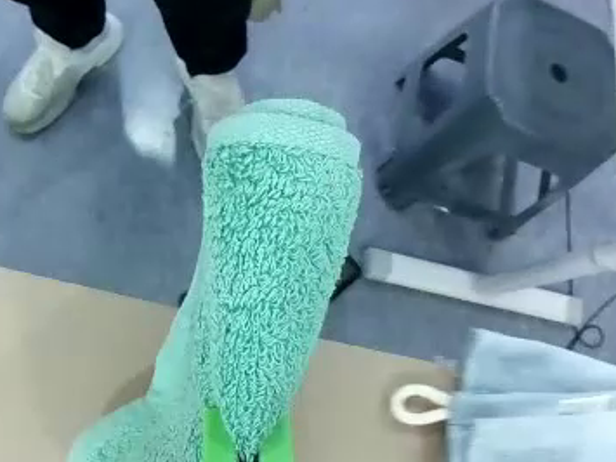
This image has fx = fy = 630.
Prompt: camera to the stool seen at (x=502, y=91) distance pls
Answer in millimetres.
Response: 931

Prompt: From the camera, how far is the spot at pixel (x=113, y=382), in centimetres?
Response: 30.2

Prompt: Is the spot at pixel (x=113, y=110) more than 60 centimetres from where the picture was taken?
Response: Yes.

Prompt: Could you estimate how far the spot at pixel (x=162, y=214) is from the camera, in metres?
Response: 1.202

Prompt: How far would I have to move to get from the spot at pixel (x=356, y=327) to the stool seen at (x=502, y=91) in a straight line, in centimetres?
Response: 55.3

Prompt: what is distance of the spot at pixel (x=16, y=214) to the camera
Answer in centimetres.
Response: 114.5

